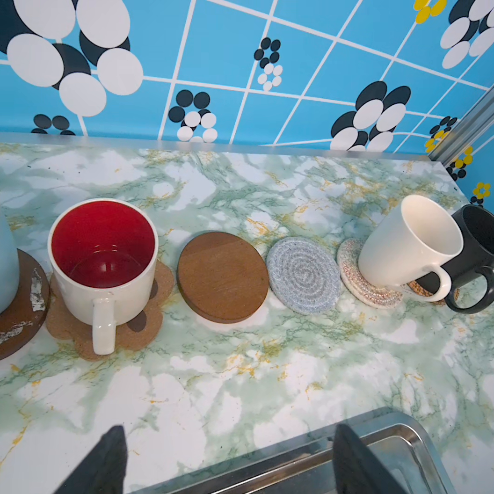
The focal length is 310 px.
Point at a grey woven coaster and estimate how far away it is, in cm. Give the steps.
Pixel: (303, 272)
Opposite edges: (296, 237), (311, 313)
Size in the image = √((311 - 296)² + (313 - 237)²) = 77 px
True size ≈ 10.3 cm
Distance from the camera = focal length · true size / size in the image = 310 · 10.3 / 77 = 41.5 cm
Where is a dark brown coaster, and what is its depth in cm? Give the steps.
Pixel: (222, 272)
Opposite edges: (180, 257), (264, 299)
Size in the image = √((264 - 180)² + (299 - 257)²) = 94 px
True size ≈ 10.9 cm
Distance from the camera = focal length · true size / size in the image = 310 · 10.9 / 94 = 35.9 cm
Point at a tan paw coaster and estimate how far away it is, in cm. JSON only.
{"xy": [135, 334], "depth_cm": 31.5}
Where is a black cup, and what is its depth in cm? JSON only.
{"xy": [490, 230], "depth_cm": 42.8}
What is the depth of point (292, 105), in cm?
51.6
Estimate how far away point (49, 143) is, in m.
0.411
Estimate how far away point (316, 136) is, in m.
0.588
